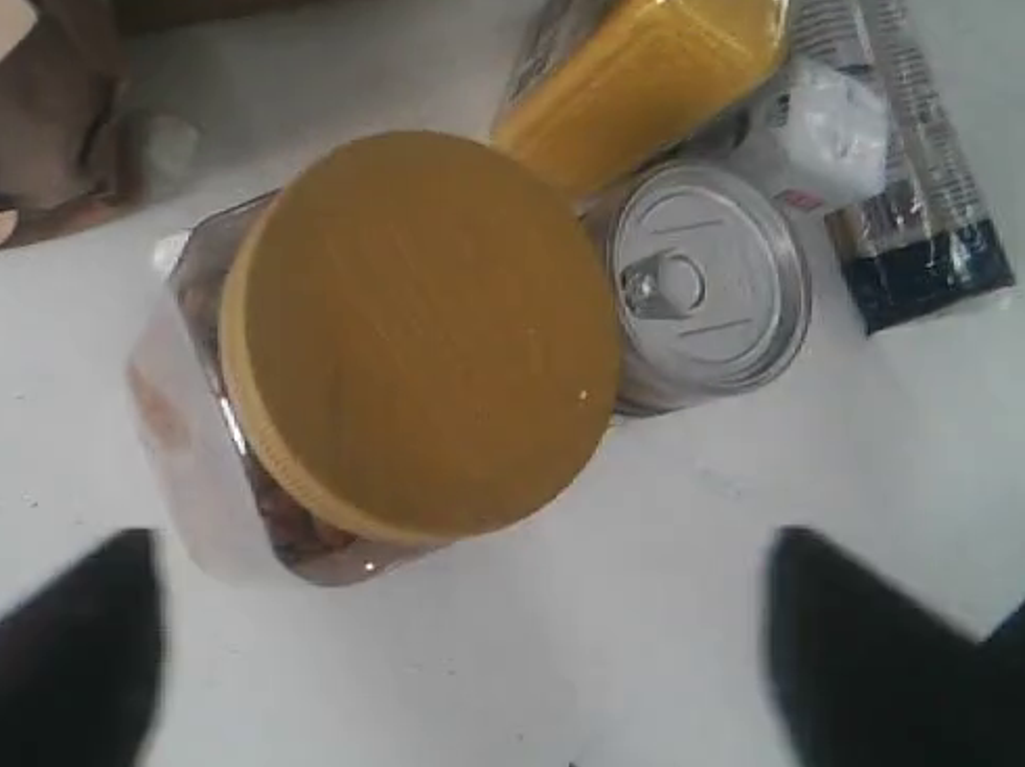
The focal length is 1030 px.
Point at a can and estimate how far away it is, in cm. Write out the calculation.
Location: (703, 260)
Endpoints: (682, 164), (724, 395)
Span in the image = sqrt((724 - 682)**2 + (395 - 164)**2) = 235 px
Physical span ~ 7.3 cm
Depth = focal length * physical span / span in the image = 1030 * 7.3 / 235 = 32.0 cm
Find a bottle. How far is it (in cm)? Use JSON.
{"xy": [662, 30], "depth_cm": 33.0}
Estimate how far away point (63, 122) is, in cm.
28.0
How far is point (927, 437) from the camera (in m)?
0.48
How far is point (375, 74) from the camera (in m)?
0.43
